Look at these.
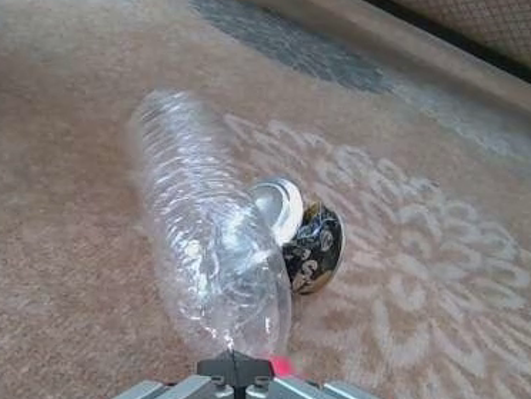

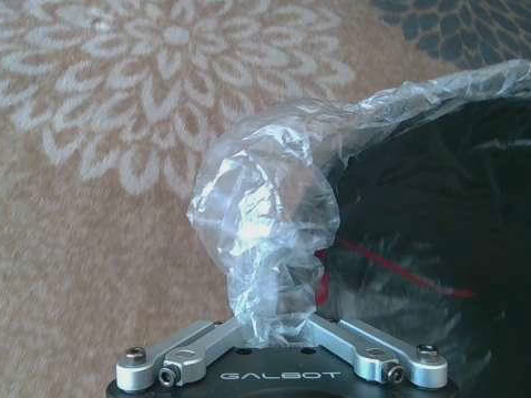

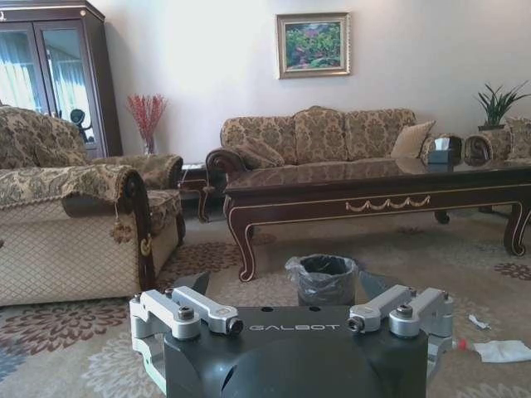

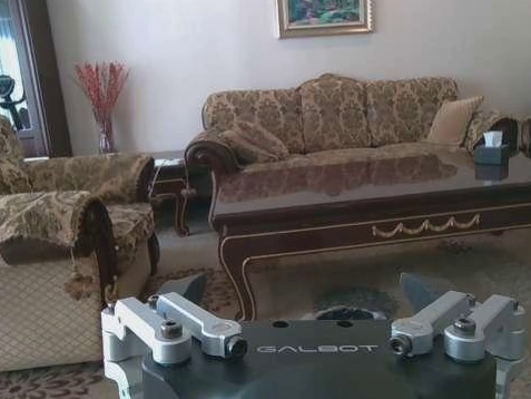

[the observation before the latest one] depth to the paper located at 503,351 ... 1062 millimeters
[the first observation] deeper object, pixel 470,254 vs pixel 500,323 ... pixel 470,254
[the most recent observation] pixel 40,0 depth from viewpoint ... 3251 millimeters
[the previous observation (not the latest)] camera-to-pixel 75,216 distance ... 1363 millimeters
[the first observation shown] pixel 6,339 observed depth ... 223 millimeters
